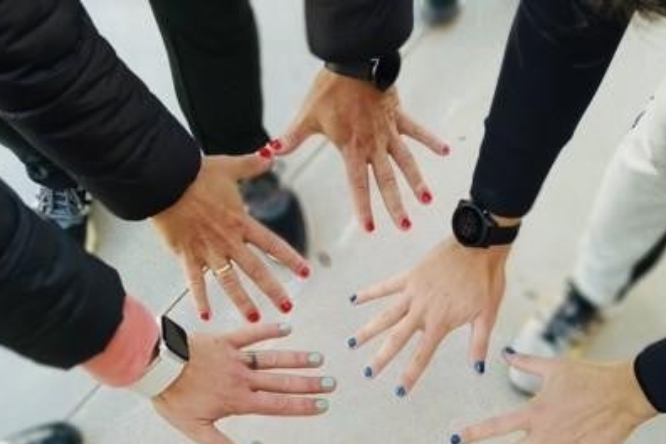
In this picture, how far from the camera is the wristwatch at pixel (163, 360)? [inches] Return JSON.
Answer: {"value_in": 45.3}
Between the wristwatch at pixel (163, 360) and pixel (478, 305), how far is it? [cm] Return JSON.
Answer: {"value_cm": 34.1}
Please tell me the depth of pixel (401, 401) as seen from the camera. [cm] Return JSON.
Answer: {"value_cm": 143.6}
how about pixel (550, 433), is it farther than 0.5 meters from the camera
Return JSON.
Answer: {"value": true}
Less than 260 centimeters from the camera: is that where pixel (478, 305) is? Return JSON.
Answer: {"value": true}
